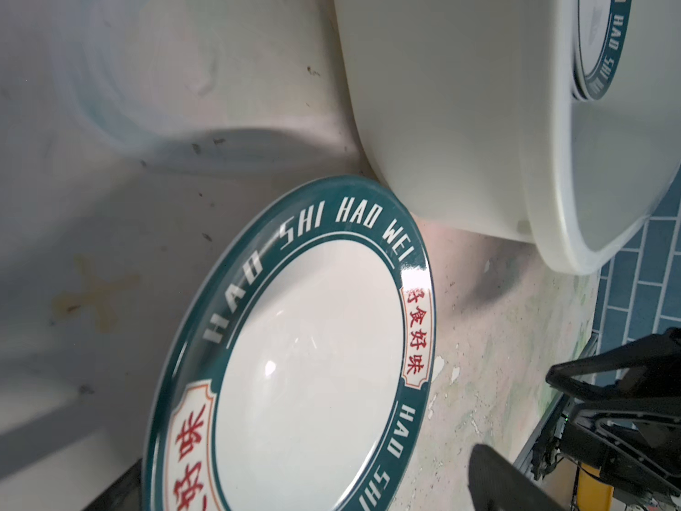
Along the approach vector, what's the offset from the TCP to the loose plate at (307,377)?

5.0 centimeters

